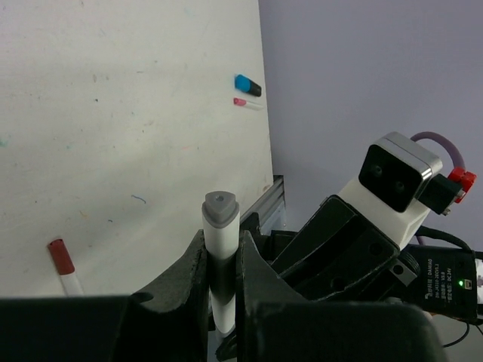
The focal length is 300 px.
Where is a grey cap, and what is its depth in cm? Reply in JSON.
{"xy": [220, 207], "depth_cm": 10.3}
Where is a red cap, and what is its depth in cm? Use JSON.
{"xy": [57, 249], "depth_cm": 24.8}
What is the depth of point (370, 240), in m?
0.191
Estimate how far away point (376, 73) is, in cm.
62.4
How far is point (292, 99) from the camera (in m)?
0.714
